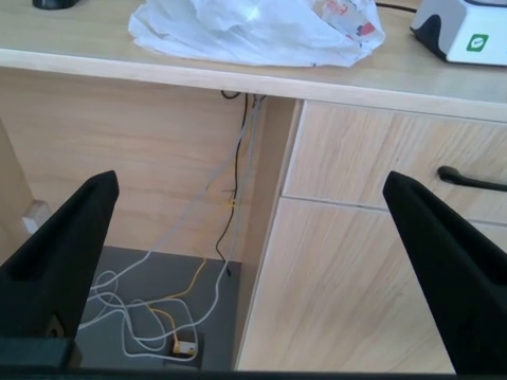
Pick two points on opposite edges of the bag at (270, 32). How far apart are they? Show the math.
Physical size ≈ 26.2 cm
Endpoints: (129, 32), (384, 32)
Apparent size = 384 − 129 = 255 px
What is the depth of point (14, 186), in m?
1.06
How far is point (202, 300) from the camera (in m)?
1.16
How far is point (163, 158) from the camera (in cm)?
100.4
